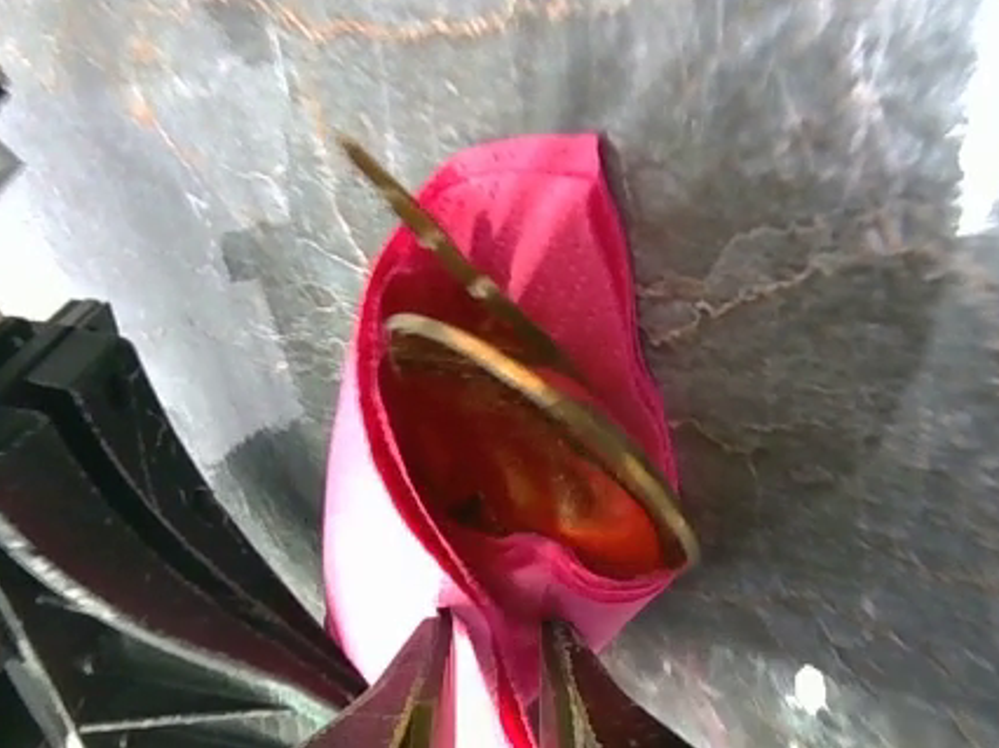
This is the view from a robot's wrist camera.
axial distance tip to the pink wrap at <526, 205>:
1 centimeter
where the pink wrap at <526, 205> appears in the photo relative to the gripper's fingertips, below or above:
above
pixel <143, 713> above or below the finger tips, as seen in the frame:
below
